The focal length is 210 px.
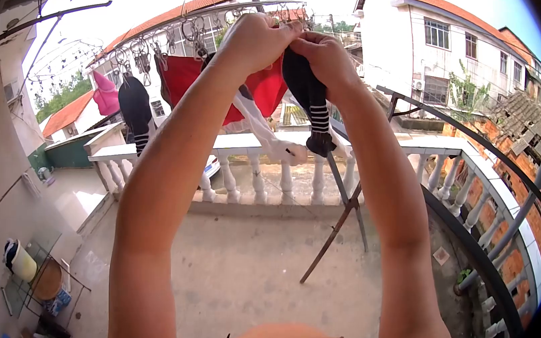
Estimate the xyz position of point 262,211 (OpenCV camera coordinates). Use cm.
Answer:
(-7.4, 40.1, 190.4)

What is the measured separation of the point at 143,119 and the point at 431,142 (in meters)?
1.859

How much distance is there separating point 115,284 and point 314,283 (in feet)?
4.881

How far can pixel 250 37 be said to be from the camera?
0.171m

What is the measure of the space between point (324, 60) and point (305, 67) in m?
0.037

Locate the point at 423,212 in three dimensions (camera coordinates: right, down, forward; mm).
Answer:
(201, 56, 209)

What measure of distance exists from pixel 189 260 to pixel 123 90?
5.364 ft

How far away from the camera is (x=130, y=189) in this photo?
0.521 feet

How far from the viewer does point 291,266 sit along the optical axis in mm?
1485

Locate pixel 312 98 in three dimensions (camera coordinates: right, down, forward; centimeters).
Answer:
(5.8, -9.5, 26.4)

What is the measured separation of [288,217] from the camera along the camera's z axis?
187.6cm

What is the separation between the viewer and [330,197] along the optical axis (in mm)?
1780

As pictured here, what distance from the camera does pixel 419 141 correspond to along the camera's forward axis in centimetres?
131.5

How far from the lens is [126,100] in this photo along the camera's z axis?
25.4 centimetres

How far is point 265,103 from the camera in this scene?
0.505m

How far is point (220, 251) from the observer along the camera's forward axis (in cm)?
161.8
